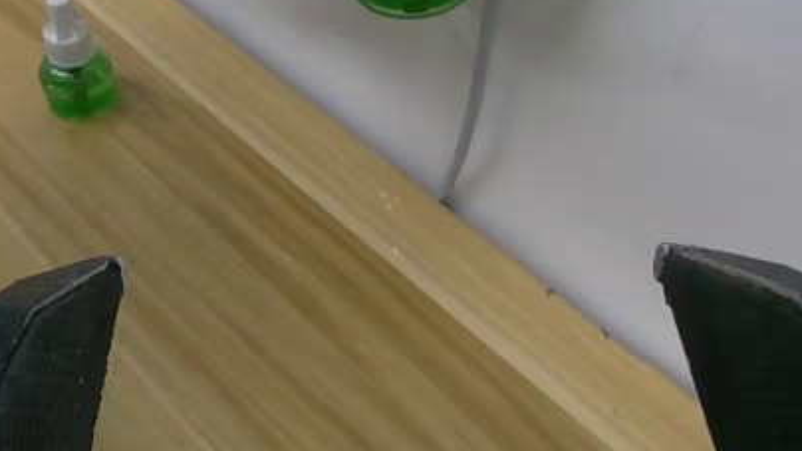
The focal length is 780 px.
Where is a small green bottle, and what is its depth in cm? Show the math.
Position in the image: (78, 76)
Endpoints: (47, 19), (95, 113)
Size in pixels = √((95 - 47)² + (113 - 19)²) = 106 px
Actual size ≈ 6.4 cm
Depth = focal length × actual size / size in pixels = 780 × 6.4 / 106 = 47.1 cm
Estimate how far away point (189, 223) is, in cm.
43.6
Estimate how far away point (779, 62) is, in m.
0.285
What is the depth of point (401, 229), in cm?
43.9
